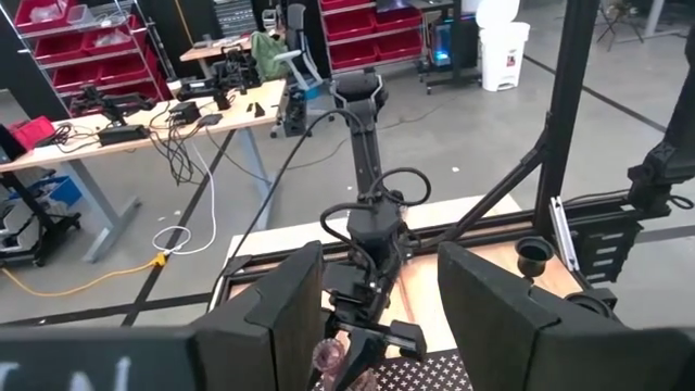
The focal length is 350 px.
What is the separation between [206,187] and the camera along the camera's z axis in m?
3.115

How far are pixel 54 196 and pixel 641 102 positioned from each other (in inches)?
207.05

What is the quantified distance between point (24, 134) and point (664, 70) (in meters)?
5.617

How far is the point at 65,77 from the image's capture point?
449.5 centimetres

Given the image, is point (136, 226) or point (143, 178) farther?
point (143, 178)

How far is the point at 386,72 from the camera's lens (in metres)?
4.989

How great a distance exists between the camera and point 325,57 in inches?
174.91

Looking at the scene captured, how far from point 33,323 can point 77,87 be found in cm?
369.1

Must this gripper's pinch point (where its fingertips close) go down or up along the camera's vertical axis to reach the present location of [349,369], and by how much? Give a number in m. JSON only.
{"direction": "down", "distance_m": 0.174}

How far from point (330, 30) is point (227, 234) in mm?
3020

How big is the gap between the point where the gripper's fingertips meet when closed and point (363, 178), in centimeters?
43.5

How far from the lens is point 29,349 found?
0.035 m

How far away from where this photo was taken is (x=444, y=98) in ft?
12.961

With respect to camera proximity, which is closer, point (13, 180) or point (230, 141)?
point (13, 180)

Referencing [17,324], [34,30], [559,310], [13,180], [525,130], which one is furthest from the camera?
[34,30]

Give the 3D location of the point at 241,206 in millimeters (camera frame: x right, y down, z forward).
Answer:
(-855, 64, 2761)

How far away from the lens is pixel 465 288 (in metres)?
0.085

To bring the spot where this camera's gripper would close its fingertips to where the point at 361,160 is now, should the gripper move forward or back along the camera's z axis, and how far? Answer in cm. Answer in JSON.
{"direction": "forward", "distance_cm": 43.1}

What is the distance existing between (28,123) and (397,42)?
3930mm

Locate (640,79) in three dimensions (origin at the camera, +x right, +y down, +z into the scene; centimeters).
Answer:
(297.8, -122.2, 357.0)

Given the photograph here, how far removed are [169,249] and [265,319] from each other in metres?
2.715

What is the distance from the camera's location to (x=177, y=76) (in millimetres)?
4665

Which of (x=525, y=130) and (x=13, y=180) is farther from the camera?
(x=525, y=130)

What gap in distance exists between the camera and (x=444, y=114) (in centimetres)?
360.3

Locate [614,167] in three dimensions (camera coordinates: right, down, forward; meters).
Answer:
(1.860, -0.218, 2.452)

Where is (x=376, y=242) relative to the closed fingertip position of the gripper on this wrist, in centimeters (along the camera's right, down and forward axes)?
(2.2, 3.6, 33.2)

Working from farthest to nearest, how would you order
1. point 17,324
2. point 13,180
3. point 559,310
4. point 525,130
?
point 525,130 → point 13,180 → point 17,324 → point 559,310
